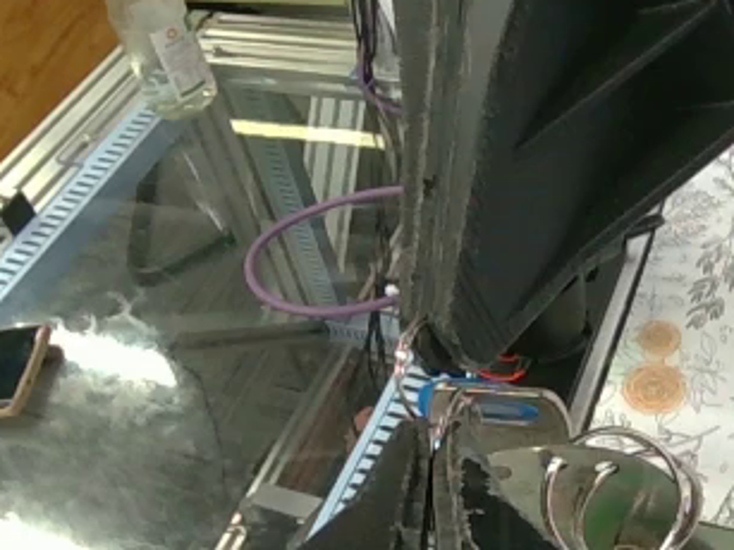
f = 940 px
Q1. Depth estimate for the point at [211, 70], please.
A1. 93.6 centimeters

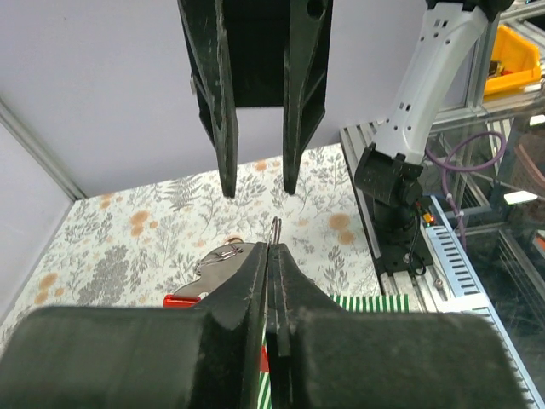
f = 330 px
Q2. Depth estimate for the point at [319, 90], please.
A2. 18.4 centimeters

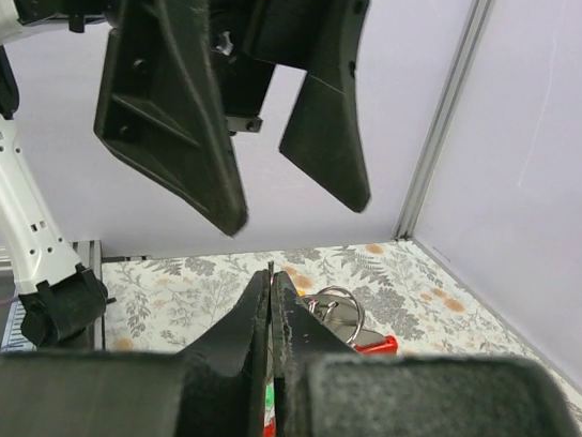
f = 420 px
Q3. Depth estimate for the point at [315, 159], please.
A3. 24.1 centimeters

